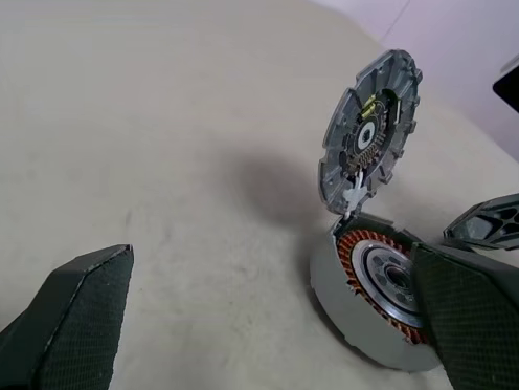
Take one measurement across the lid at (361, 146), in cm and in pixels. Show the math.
Real size: about 8.6 cm
Edge pixels: (331, 210), (406, 52)
Apparent size = sqrt((406 - 331)^2 + (210 - 52)^2) = 175 px
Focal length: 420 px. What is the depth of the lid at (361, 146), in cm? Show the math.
Depth = focal length * real size / apparent size = 420 * 8.6 / 175 = 20.6 cm
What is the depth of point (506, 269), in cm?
7.5
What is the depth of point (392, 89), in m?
0.211
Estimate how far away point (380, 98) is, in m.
0.210
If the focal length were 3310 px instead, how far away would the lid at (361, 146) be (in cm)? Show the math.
Depth = focal length * real size / apparent size = 3310 * 8.6 / 175 = 162.7 cm
